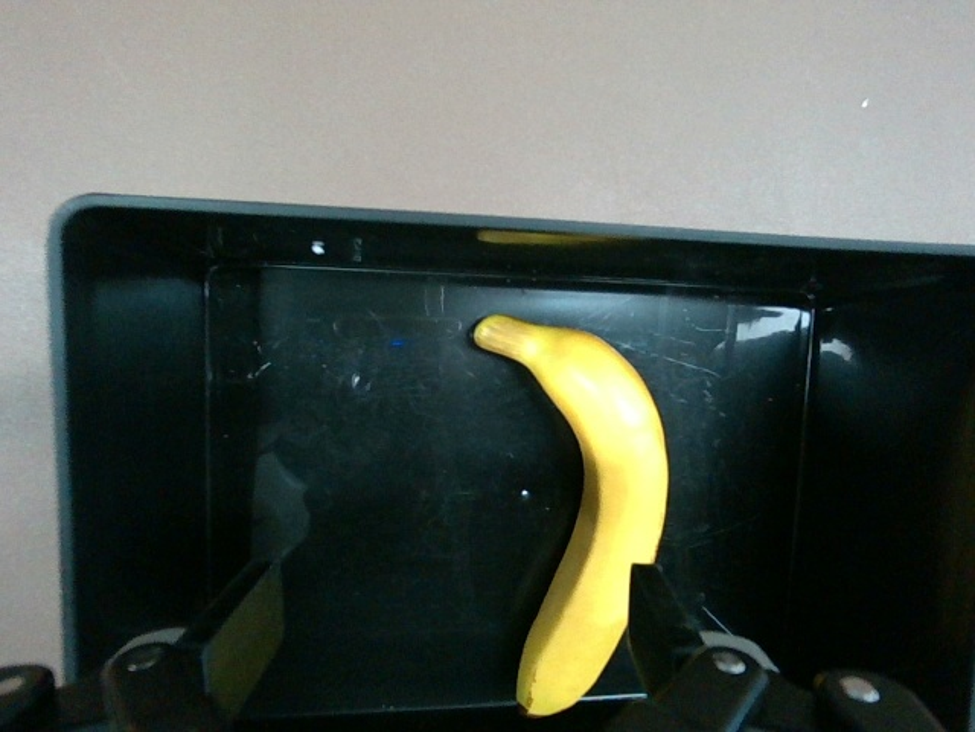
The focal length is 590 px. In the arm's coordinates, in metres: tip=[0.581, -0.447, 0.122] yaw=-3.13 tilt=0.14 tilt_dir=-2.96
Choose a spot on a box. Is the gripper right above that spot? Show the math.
Box: at (279, 389)
Going straight down, the gripper lands at: (437, 485)
Offset right in the picture ~ -0.071 m
Offset up in the picture ~ 0.049 m
Picture right, in the arm's axes = (cos(yaw), sin(yaw)) = (cos(-3.13), sin(-3.13)) = (-1.000, -0.012)
Picture up, in the arm's axes = (-sin(yaw), cos(yaw)) = (0.012, -1.000)
Move = offset right * picture right + offset up * picture up = -0.071 * (-1.000, -0.012) + 0.049 * (0.012, -1.000) = (0.072, -0.048) m
New position = tip + move = (0.581, -0.447) + (0.072, -0.048) = (0.653, -0.495) m
Distance to move = sqrt(0.072**2 + (-0.048)**2) = 0.087 m
Lined up (within 0.02 m)? 0.087 >= 0.02, so no
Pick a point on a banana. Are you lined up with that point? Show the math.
Banana: at (604, 400)
Going straight down, the gripper lands at: (437, 485)
Offset right in the picture ~ 0.072 m
Offset up in the picture ~ 0.043 m
Picture right, in the arm's axes = (cos(yaw), sin(yaw)) = (cos(-3.13), sin(-3.13)) = (-1.000, -0.012)
Picture up, in the arm's axes = (-sin(yaw), cos(yaw)) = (0.012, -1.000)
Move = offset right * picture right + offset up * picture up = 0.072 * (-1.000, -0.012) + 0.043 * (0.012, -1.000) = (-0.071, -0.044) m
New position = tip + move = (0.581, -0.447) + (-0.071, -0.044) = (0.510, -0.491) m
Distance to move = sqrt((-0.071)**2 + (-0.044)**2) = 0.084 m
Lined up (within 0.02 m)? 0.084 >= 0.02, so no
